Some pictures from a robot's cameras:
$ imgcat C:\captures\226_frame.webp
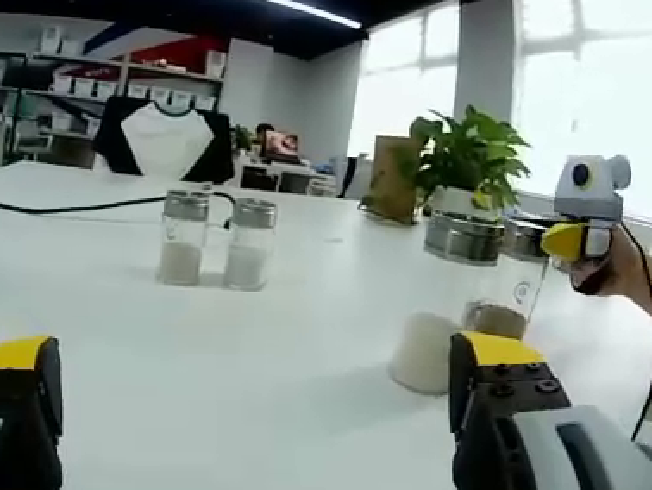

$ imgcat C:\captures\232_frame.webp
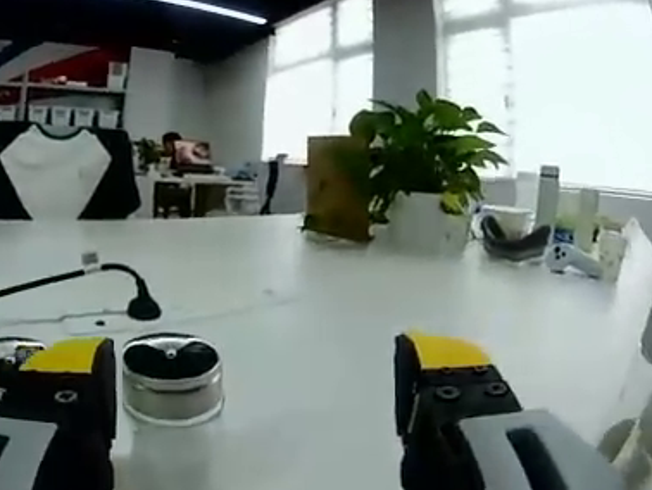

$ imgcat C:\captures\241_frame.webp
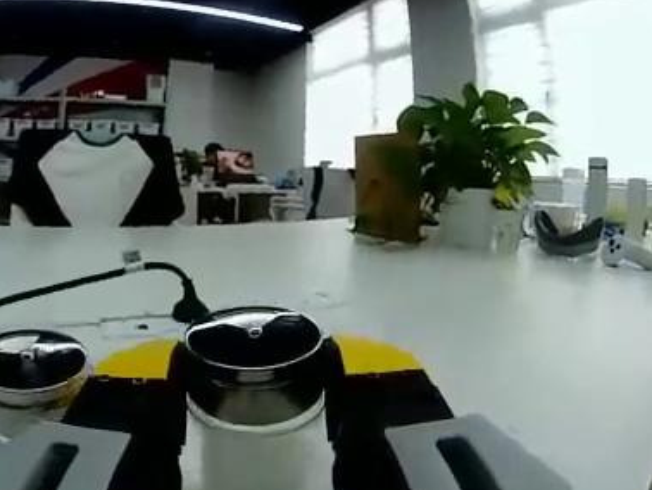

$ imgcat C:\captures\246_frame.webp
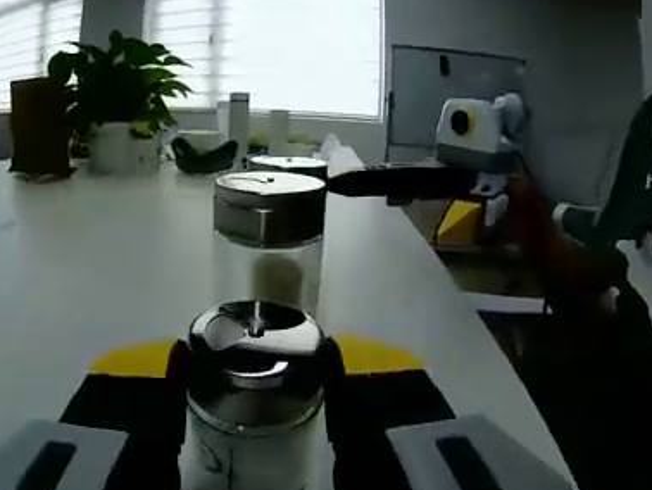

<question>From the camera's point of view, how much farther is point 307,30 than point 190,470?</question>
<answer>about 1926mm</answer>
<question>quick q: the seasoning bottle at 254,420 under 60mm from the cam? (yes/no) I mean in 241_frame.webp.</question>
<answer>no</answer>
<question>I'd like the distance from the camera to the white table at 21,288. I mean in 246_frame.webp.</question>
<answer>about 240mm</answer>
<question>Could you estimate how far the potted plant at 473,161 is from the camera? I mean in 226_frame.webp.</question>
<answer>about 902mm</answer>
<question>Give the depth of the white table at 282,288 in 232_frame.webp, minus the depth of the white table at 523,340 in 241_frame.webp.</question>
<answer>188mm</answer>
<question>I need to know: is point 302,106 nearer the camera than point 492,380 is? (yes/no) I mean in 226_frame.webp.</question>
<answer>no</answer>
